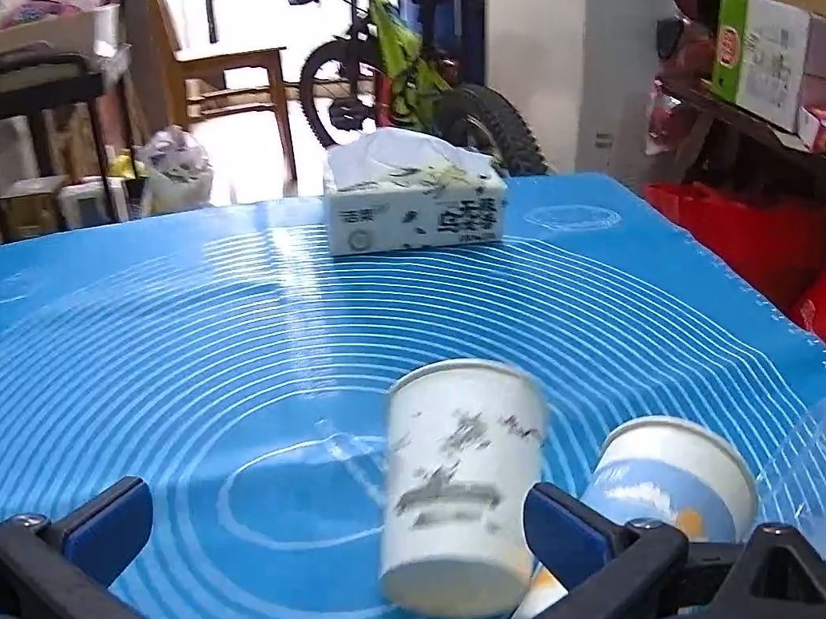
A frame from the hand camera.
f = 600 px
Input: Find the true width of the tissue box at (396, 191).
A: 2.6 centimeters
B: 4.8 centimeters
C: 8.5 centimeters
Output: C
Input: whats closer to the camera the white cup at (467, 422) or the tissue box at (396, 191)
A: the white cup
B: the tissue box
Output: A
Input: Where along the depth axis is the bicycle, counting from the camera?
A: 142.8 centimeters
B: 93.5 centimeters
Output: B
